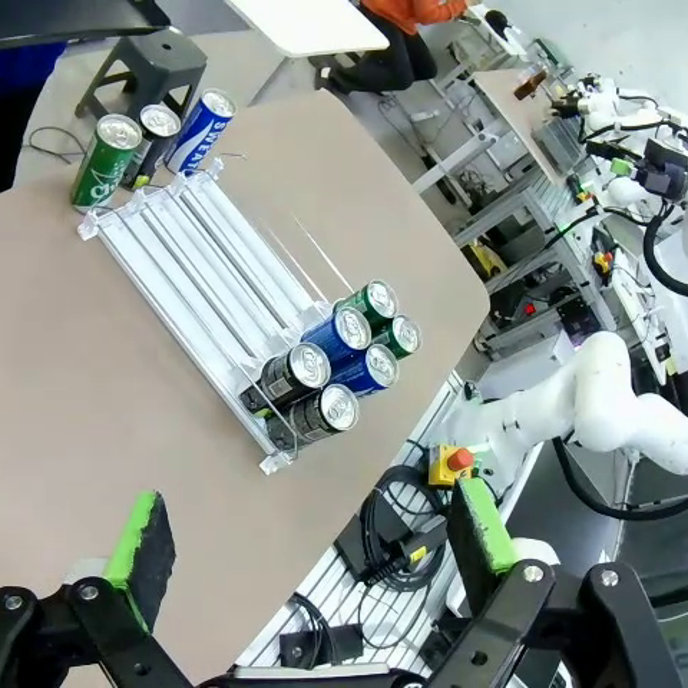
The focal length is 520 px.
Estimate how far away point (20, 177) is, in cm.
154.5
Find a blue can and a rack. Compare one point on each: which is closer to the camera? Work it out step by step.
Blue can: at (344, 336), depth ≈ 56.8 cm
Rack: at (235, 307), depth ≈ 67.5 cm
Comparison: 56.8 < 67.5
Answer: blue can
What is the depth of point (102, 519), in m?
0.493
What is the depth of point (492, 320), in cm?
257.7
